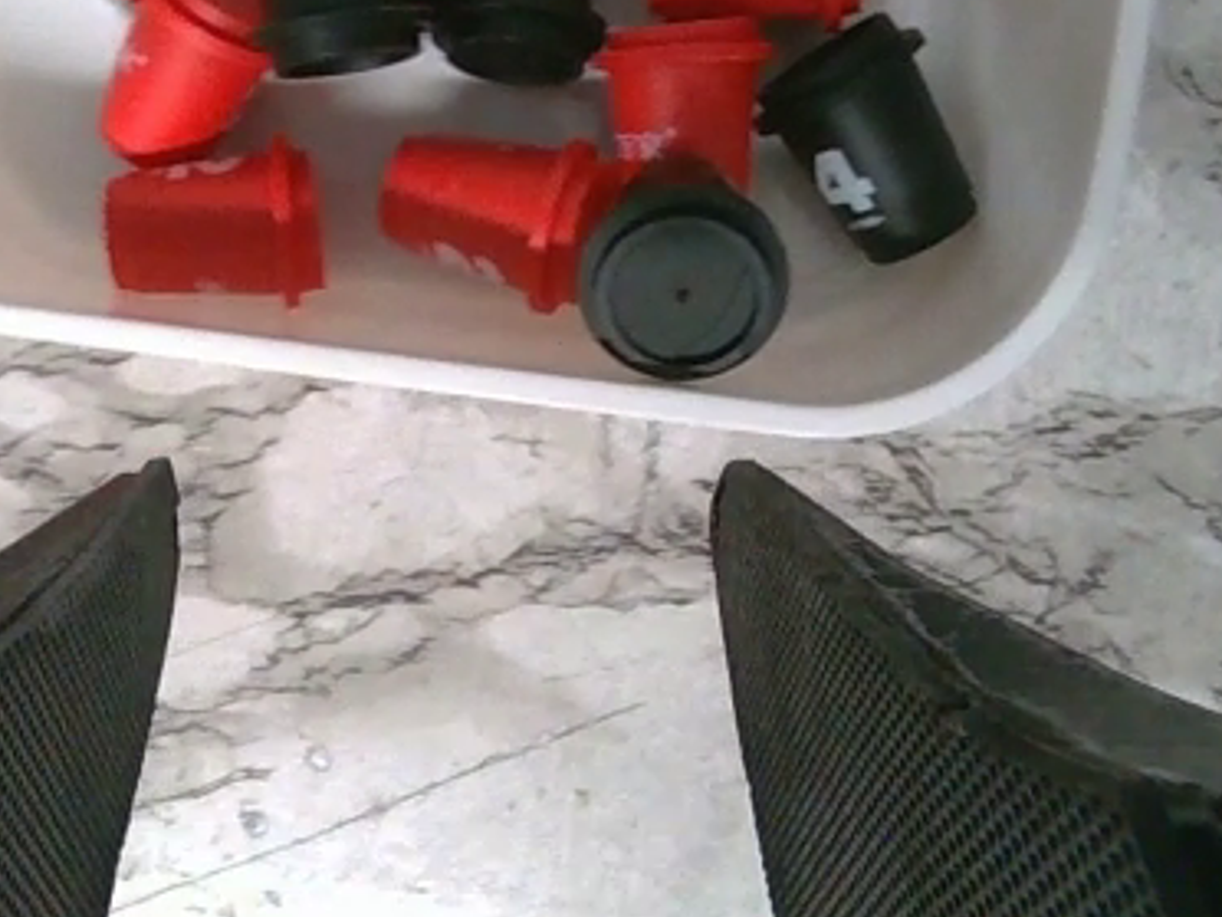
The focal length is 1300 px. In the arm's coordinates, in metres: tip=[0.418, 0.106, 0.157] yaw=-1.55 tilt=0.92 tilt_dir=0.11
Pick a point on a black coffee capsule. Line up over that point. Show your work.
Black coffee capsule: at (855, 113)
Going straight down, the gripper lands at: (515, 451)
Offset right in the image ≈ 0.069 m
Offset up in the image ≈ 0.067 m
Image right, in the arm's axes = (cos(yaw), sin(yaw)) = (cos(-1.55), sin(-1.55)) = (0.021, -1.000)
Image up, in the arm's axes = (-sin(yaw), cos(yaw)) = (1.000, 0.021)
Move = offset right × image right + offset up × image up = 0.069 × (0.021, -1.000) + 0.067 × (1.000, 0.021) = (0.068, -0.068) m
Target = tip + move = (0.418, 0.106) + (0.068, -0.068) = (0.486, 0.038) m
Length of the move = √(0.068² + (-0.068)²) = 0.096 m
Lined up already (within 0.02 m)? 0.096 ≥ 0.02, so no
